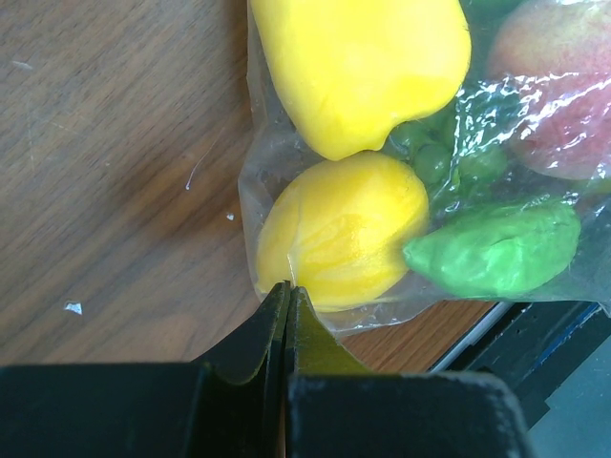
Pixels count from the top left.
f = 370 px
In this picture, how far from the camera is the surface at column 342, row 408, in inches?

1.2

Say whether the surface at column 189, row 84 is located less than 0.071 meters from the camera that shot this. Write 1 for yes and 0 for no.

0

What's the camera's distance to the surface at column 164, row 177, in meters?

0.175

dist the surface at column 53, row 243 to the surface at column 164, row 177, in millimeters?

58

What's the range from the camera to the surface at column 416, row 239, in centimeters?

15.8

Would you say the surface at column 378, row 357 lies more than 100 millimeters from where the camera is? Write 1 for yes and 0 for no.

1

